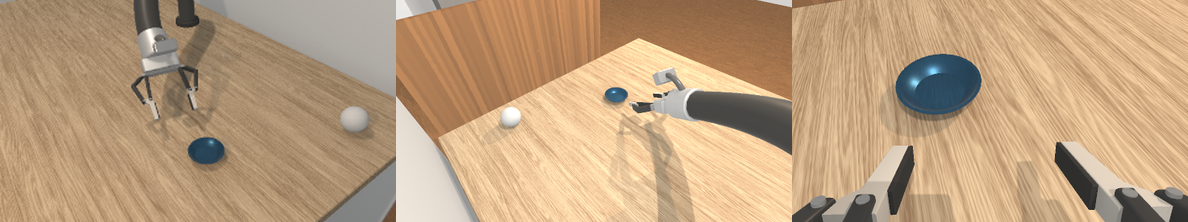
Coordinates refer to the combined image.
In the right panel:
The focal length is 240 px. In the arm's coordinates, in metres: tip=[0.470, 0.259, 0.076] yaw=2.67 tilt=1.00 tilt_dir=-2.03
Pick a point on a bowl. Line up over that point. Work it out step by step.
Bowl: pixel (938, 84)
Spot straight below the gripper: (982, 189)
Offset right in the image ≈ -0.035 m
Offset up in the image ≈ 0.101 m
Image right, in the arm's axes = (cos(yaw), sin(yaw)) = (cos(2.67), sin(2.67)) = (-0.891, 0.454)
Image up, in the arm's axes = (-sin(yaw), cos(yaw)) = (-0.454, -0.891)
Move = offset right × image right + offset up × image up = -0.035 × (-0.891, 0.454) + 0.101 × (-0.454, -0.891) = (-0.015, -0.106) m
Goal = tip + move = (0.470, 0.259) + (-0.015, -0.106) = (0.455, 0.153) m
Distance to move = √((-0.015)² + (-0.106)²) = 0.107 m
Lined up before the move (within 0.02 m)? 0.107 ≥ 0.02, so no
